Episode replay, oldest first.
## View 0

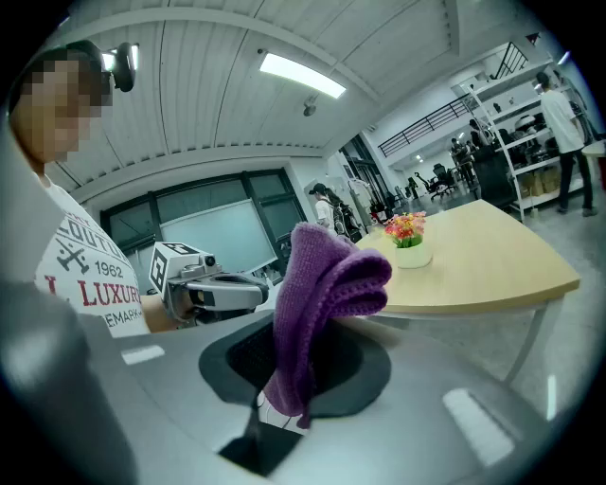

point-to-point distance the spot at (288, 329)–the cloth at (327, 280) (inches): 1.5
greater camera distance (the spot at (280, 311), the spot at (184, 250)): spot at (184, 250)
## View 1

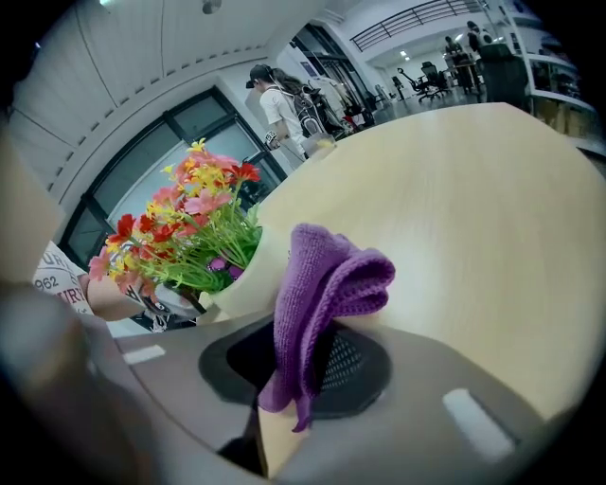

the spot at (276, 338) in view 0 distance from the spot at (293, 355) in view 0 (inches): 0.7
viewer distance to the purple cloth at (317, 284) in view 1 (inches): 3.3
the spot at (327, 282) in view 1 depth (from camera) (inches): 3.3
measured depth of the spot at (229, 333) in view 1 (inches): 2.5
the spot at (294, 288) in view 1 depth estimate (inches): 3.1
